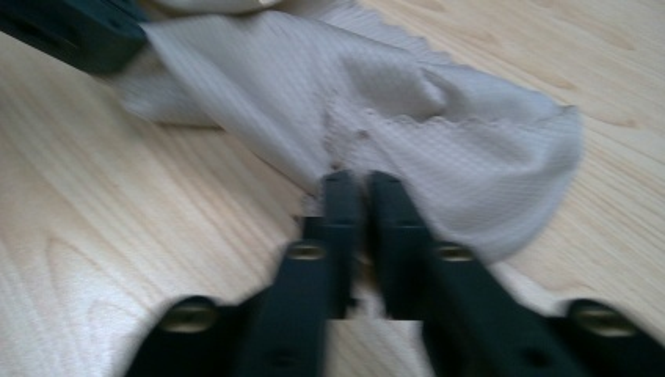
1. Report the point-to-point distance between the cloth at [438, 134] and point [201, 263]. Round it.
The cloth at [438, 134] and point [201, 263] are 10 cm apart.
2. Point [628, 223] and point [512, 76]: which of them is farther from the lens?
Of the pair point [628, 223] and point [512, 76], the one farther out is point [512, 76].
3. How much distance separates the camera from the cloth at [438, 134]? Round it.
Seen from the camera, the cloth at [438, 134] lies at a depth of 13 cm.
